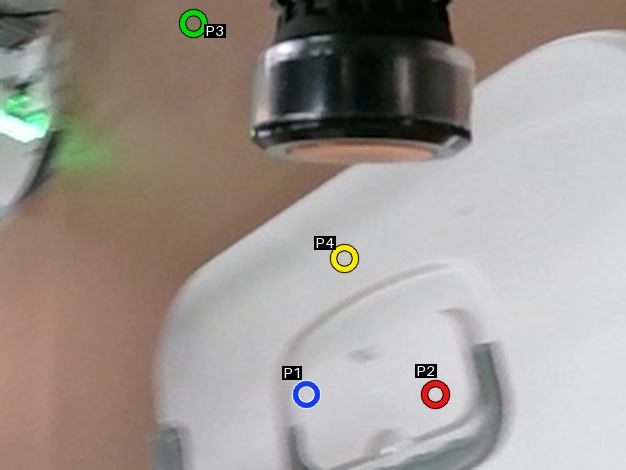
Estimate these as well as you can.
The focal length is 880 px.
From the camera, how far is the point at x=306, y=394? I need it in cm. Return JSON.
{"value_cm": 41}
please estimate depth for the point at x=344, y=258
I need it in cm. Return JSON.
{"value_cm": 42}
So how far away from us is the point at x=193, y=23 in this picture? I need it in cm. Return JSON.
{"value_cm": 88}
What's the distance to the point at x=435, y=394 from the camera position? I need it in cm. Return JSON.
{"value_cm": 36}
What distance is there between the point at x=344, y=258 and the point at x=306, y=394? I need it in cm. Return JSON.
{"value_cm": 7}
